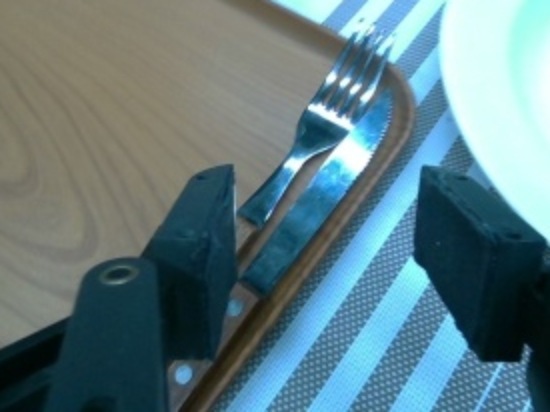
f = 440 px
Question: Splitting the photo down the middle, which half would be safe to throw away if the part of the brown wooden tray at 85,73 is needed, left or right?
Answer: right

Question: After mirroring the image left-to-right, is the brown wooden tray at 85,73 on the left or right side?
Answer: right

